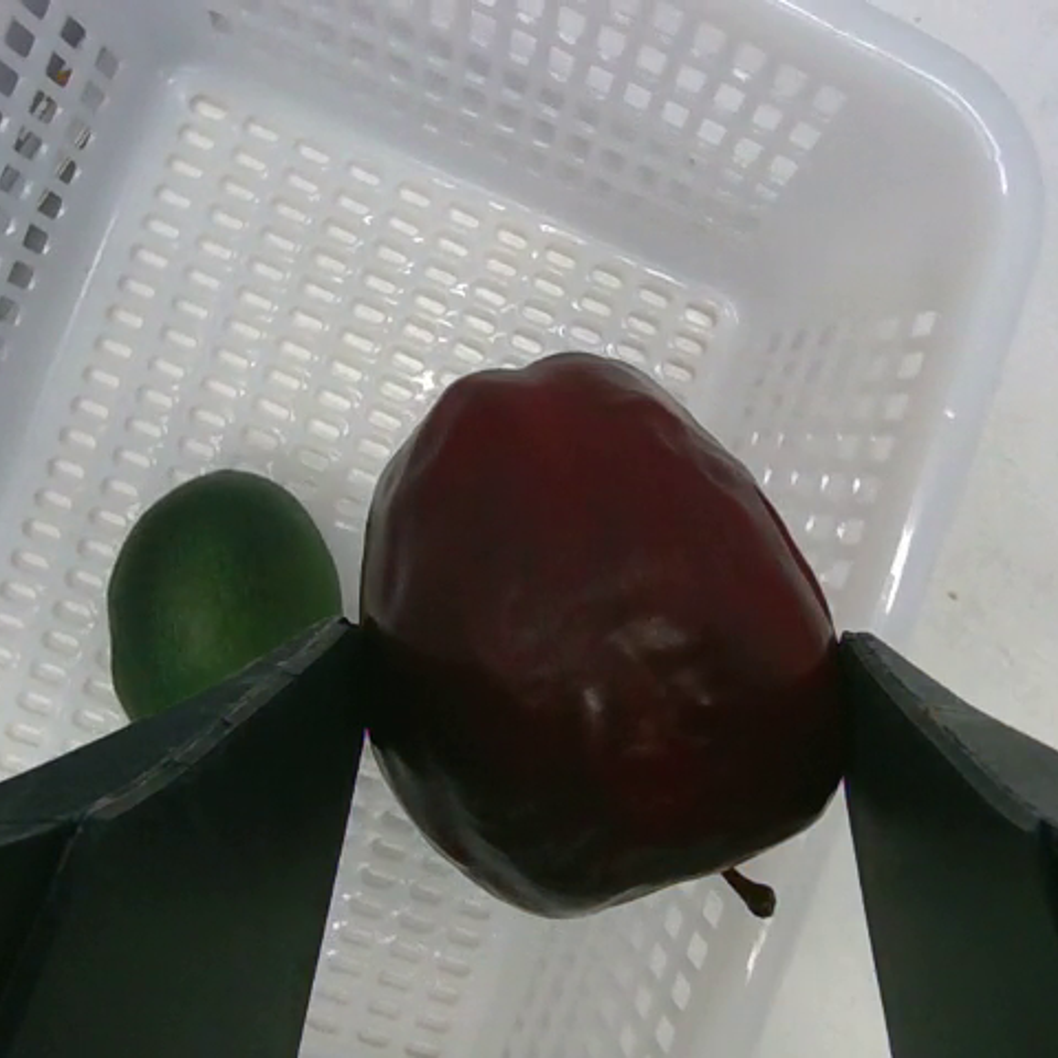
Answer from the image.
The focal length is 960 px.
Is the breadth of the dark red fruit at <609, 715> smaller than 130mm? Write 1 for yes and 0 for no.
1

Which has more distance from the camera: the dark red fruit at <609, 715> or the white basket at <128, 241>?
the white basket

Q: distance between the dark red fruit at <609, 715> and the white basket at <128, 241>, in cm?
24cm

